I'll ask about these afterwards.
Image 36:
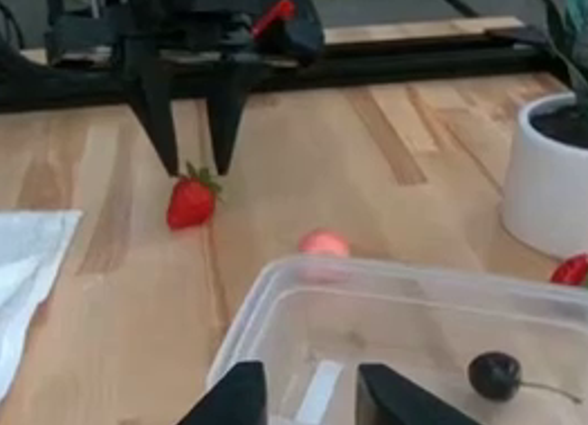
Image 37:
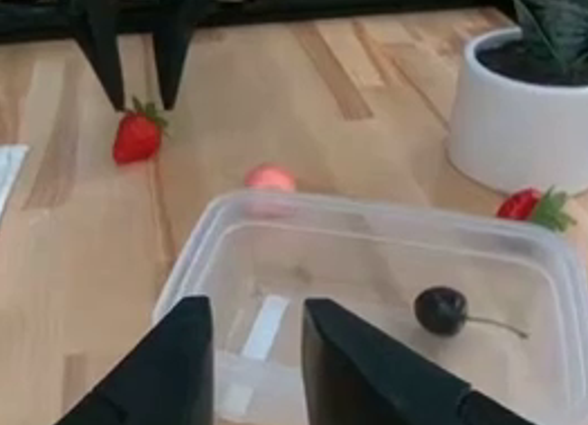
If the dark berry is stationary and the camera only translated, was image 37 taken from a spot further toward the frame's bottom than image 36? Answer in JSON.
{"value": "yes"}
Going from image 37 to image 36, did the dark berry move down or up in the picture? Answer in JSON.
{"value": "down"}
